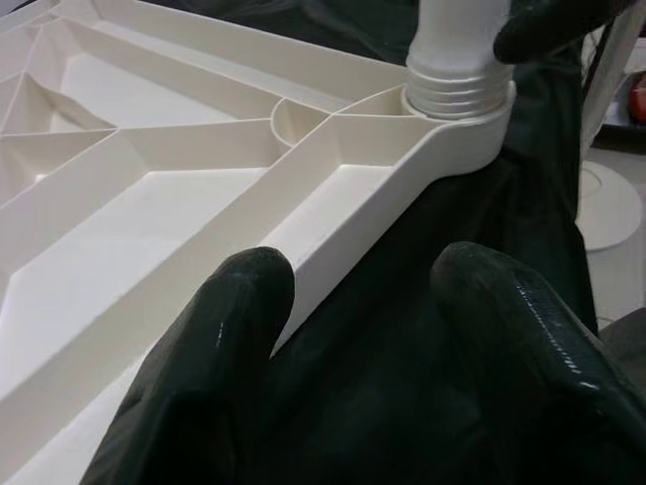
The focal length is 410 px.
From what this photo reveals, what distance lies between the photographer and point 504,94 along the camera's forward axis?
181 millimetres

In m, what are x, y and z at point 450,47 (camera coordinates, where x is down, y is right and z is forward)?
(-0.082, 0.052, 0.171)

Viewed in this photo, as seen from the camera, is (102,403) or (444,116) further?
(444,116)

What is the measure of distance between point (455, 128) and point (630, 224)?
0.948 meters

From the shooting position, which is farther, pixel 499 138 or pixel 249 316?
pixel 499 138

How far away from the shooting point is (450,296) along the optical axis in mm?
89

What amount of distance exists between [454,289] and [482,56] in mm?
125

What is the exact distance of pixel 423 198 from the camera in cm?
18.9

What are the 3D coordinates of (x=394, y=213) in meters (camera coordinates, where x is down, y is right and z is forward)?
(-0.013, 0.029, 0.179)

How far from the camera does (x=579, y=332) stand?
0.201 feet

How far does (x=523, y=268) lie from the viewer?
76 mm

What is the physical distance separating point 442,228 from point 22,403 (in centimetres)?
16.3

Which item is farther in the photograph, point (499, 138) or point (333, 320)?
point (499, 138)

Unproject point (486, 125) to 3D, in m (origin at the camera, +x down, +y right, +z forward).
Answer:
(-0.053, 0.072, 0.183)

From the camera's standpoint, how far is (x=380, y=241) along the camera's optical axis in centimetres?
17.4

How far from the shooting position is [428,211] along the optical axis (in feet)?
0.601

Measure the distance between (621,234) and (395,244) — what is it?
0.953 m

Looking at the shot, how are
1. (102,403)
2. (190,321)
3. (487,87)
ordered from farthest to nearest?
(487,87)
(102,403)
(190,321)

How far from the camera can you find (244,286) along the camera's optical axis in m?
0.075

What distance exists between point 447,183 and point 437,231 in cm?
3.2

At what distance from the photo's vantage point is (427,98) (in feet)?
0.606

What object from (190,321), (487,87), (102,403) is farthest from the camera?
(487,87)

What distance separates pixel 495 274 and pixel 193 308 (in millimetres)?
54
